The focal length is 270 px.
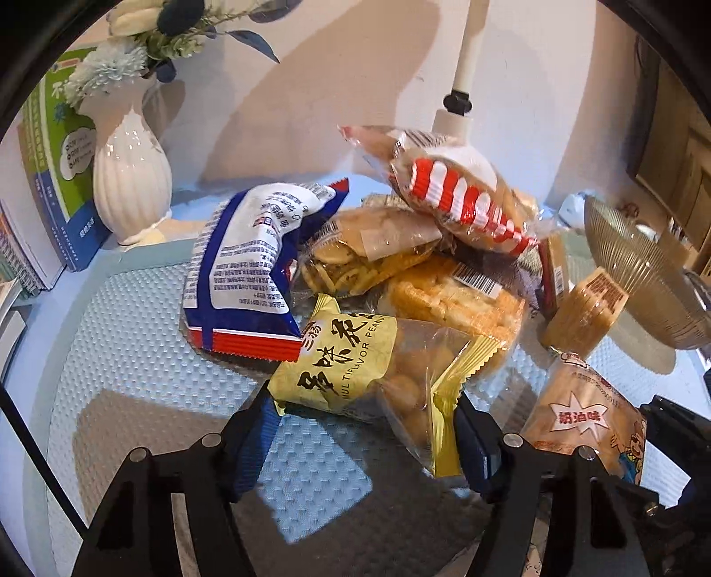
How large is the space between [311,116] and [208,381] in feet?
1.077

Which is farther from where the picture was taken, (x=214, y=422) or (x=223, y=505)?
(x=214, y=422)

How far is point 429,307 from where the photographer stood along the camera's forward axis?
0.443 ft

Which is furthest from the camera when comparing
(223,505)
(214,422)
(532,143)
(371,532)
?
(532,143)

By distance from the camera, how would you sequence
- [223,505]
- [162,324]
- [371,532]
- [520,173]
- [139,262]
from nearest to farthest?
1. [223,505]
2. [371,532]
3. [162,324]
4. [139,262]
5. [520,173]

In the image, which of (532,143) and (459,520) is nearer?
(459,520)

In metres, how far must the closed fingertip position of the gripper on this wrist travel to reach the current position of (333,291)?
0.053

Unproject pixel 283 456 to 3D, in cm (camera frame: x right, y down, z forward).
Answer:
(-3.2, 6.4, 10.6)

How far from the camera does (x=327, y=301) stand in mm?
135

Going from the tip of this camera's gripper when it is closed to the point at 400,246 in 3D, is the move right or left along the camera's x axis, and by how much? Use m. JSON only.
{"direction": "right", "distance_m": 0.022}

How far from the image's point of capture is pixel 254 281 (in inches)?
4.30

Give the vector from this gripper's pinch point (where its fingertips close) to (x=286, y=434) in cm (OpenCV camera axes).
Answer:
(-3.1, 2.1, -1.8)

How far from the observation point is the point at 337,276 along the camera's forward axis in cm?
14.9

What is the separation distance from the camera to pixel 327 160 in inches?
13.18

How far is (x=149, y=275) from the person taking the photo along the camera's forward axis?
0.541ft

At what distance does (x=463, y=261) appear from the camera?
0.519 feet

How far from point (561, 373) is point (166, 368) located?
0.207m

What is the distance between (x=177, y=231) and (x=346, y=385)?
0.768 feet

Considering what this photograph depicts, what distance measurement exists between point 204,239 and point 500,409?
18.7 centimetres

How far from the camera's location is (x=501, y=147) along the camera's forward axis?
33.1 cm

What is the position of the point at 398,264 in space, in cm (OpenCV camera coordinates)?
(2.2, -2.5, 14.2)

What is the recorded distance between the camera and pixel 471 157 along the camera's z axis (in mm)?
102

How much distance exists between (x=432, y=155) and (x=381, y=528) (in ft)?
0.507

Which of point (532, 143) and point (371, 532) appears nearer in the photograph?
point (371, 532)

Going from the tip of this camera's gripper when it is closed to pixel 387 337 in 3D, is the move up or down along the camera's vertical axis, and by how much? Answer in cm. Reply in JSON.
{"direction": "up", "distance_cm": 2.5}

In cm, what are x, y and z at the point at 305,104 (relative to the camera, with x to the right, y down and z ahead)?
(-6.5, -26.1, 26.9)

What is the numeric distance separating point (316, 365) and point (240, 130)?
1.118 ft
